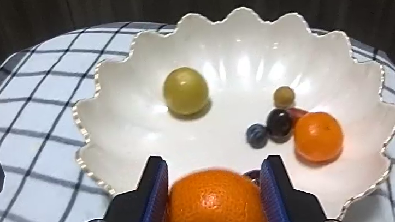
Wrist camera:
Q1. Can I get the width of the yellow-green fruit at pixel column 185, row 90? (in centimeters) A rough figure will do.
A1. ~5cm

